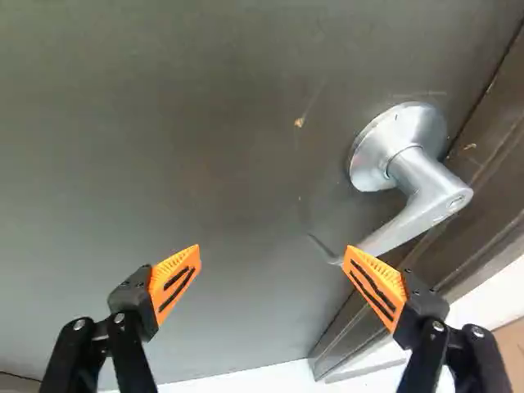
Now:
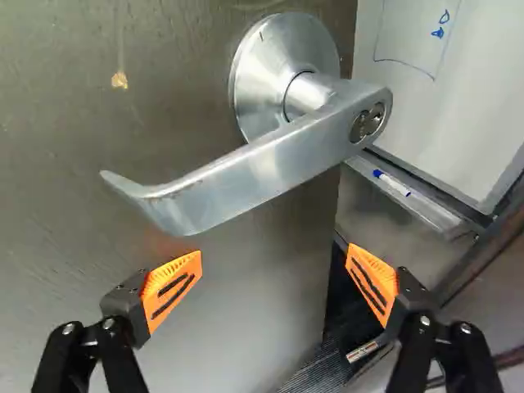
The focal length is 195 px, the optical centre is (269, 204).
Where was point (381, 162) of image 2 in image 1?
hidden
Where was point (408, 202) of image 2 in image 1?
hidden
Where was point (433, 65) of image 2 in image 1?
hidden
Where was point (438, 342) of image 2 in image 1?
on the gripper
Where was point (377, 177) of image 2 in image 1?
hidden
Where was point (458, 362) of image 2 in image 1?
on the gripper
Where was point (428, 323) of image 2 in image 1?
on the gripper
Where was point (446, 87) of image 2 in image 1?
hidden
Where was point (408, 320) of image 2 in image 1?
on the gripper
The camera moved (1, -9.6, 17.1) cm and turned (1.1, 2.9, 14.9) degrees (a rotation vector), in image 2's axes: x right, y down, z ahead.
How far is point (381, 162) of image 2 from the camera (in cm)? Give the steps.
Match in image 1: hidden, so can't triangulate
Depth ≈ 58.5 cm
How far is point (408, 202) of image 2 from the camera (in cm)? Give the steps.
Match in image 1: hidden, so can't triangulate
Depth ≈ 47.4 cm
